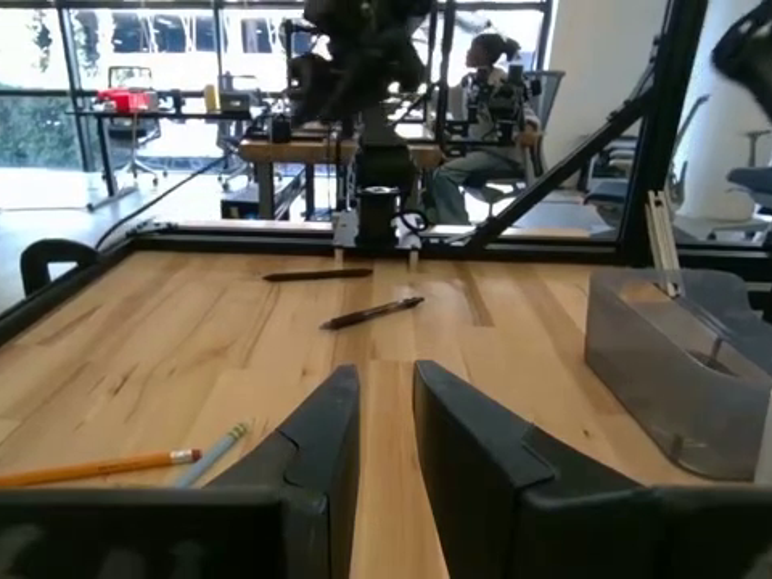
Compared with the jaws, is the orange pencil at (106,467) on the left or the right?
Left.
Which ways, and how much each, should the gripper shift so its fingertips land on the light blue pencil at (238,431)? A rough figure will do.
3 inches left, 7 inches down and 9 inches forward.
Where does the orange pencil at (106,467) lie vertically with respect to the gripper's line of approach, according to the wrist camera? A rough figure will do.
7 inches down.
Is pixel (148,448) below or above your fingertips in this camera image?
Below.
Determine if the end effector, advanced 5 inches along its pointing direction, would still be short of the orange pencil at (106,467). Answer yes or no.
Yes.
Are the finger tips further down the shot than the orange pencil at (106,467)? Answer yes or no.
No.
